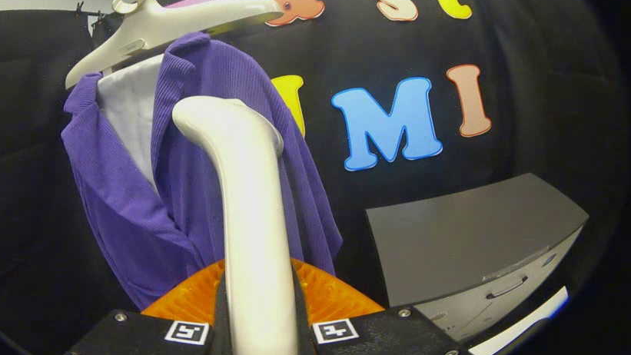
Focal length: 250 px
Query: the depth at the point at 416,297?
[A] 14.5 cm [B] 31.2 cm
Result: B
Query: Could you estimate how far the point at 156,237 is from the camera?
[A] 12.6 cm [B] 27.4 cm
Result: B
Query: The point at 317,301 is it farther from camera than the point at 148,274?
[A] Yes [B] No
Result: B
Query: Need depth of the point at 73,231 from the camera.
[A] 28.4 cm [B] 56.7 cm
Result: B
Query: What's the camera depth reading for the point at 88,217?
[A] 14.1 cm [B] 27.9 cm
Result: B
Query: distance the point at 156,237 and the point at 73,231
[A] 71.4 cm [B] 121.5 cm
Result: A
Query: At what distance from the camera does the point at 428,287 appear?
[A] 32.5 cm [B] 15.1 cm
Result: A
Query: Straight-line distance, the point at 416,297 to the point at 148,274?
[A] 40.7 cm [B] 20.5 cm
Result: A
